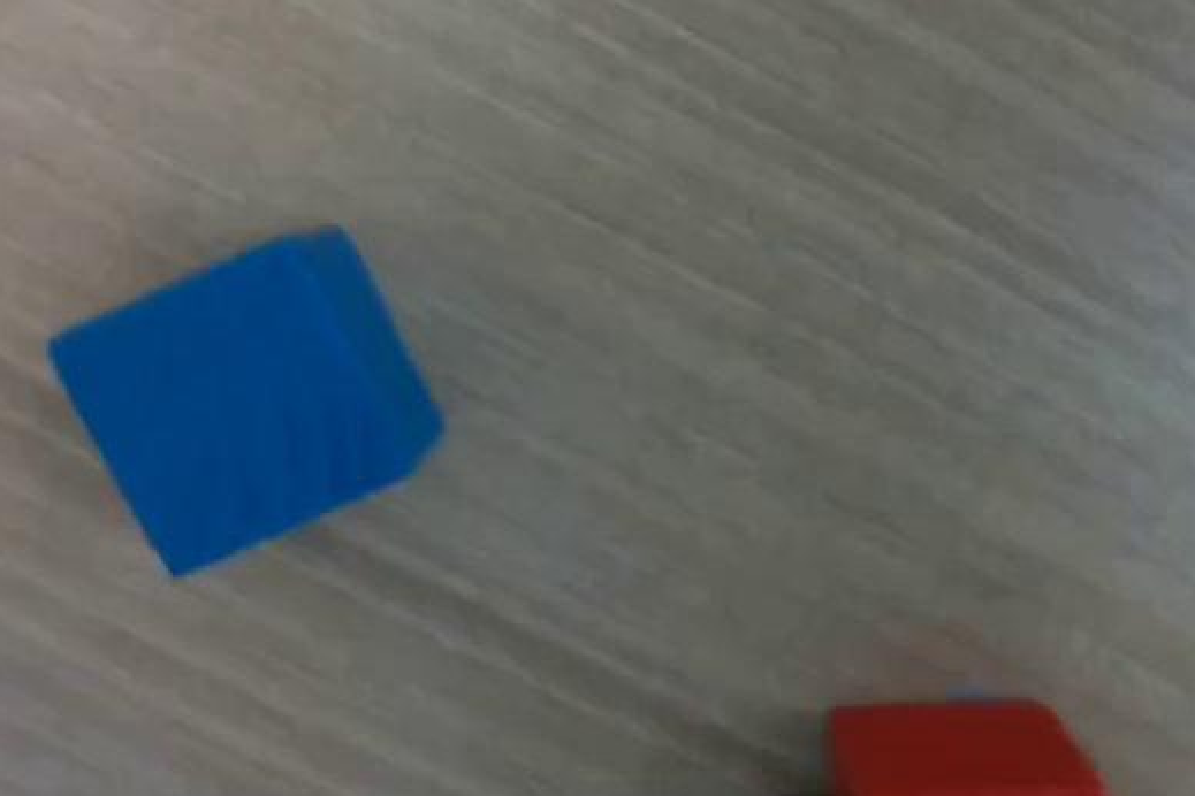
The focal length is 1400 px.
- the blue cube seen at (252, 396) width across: 3 cm
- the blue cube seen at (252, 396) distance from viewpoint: 13 cm
